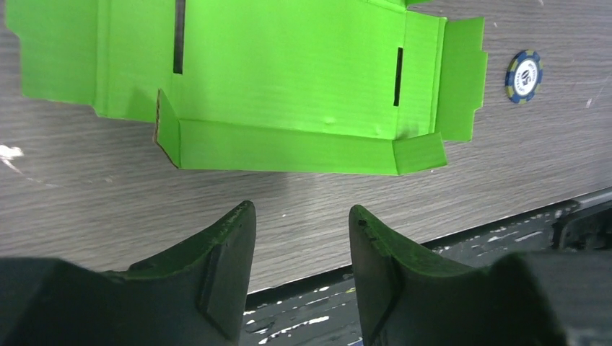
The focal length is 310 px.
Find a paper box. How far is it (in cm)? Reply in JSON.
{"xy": [307, 86], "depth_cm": 16.3}
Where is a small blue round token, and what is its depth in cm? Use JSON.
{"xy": [523, 75], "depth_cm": 23.7}
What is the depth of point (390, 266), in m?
0.075
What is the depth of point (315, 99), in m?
0.167
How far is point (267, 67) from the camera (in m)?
0.153
